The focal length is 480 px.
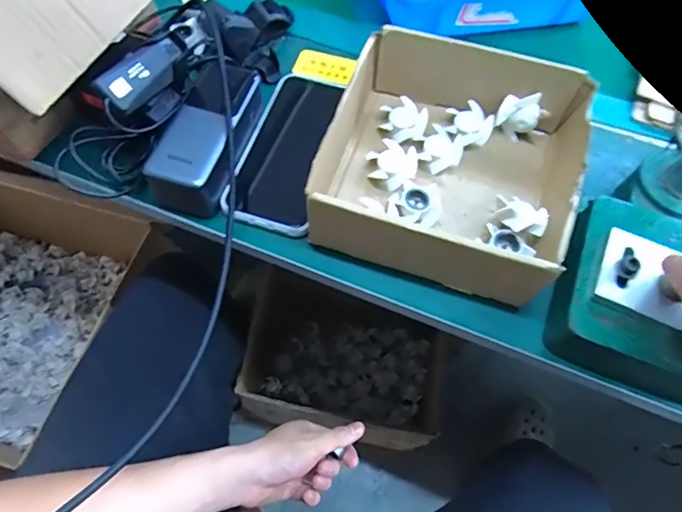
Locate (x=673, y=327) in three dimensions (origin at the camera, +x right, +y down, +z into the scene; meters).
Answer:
(0.228, 0.049, 0.327)

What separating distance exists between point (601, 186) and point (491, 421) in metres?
0.755

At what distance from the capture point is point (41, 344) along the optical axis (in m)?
0.975

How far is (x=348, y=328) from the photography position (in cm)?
107.8

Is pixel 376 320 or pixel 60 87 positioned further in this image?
pixel 376 320

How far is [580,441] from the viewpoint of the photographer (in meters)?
1.093

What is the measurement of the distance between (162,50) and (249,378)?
793 millimetres

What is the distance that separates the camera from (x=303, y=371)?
105.5cm

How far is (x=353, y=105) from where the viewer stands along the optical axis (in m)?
0.408

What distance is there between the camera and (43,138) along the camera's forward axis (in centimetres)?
41.7

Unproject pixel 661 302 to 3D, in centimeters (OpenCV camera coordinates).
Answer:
(22.4, 3.2, 33.2)

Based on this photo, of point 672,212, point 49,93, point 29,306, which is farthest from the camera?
point 29,306

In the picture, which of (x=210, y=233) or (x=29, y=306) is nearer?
(x=210, y=233)

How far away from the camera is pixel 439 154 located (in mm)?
430

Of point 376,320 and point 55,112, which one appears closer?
point 55,112

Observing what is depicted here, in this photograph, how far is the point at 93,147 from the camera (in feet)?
1.295

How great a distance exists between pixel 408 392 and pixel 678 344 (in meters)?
0.775

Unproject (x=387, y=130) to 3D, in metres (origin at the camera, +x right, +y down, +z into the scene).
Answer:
(0.044, -0.116, 0.441)

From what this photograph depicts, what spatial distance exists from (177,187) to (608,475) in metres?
1.124

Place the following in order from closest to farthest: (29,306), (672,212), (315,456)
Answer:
(672,212), (315,456), (29,306)

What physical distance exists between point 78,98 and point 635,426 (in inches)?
47.08

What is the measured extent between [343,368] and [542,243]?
719 mm

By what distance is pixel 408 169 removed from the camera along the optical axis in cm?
42.9
